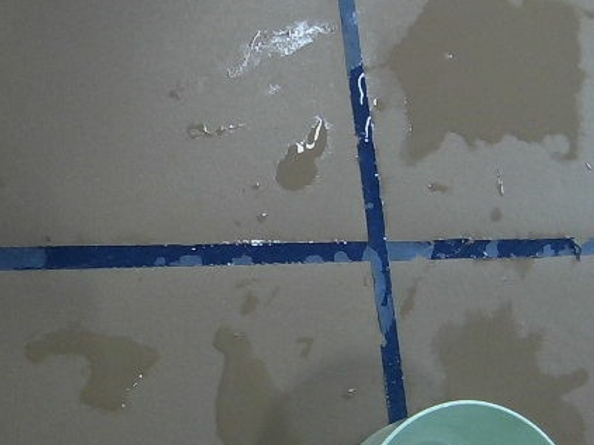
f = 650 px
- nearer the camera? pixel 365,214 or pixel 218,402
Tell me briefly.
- In the depth comparison of pixel 365,214 and pixel 218,402, the closer one is pixel 218,402.
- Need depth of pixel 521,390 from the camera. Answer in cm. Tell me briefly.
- Measured from the camera, pixel 521,390 is 34.5 centimetres away.
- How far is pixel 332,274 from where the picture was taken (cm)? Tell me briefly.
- The estimated depth of pixel 332,274 from the camera is 32.1 centimetres.
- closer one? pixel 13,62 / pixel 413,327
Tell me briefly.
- Between pixel 413,327 and pixel 13,62, the nearer to the camera turns out to be pixel 13,62.
